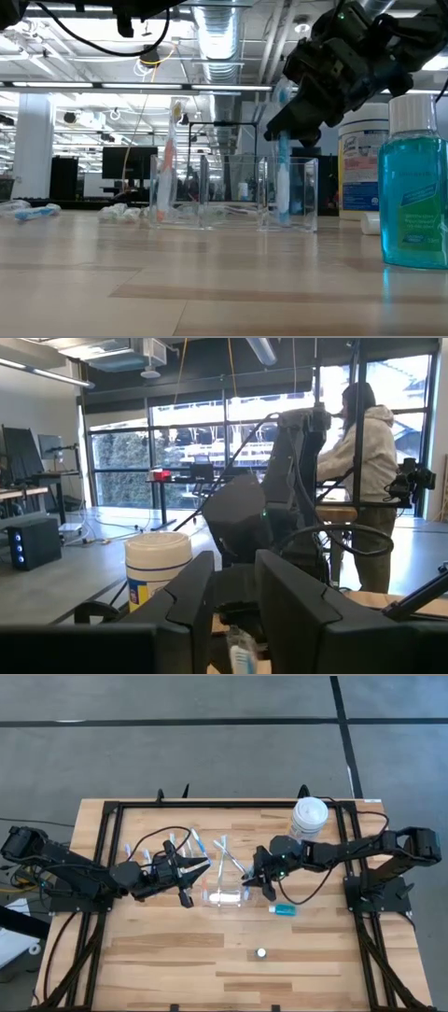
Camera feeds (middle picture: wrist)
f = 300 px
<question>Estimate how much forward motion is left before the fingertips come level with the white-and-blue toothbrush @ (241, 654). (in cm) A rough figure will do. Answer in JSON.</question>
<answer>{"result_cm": 12}</answer>
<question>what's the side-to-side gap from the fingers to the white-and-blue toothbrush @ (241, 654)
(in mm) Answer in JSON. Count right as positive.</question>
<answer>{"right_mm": 19}</answer>
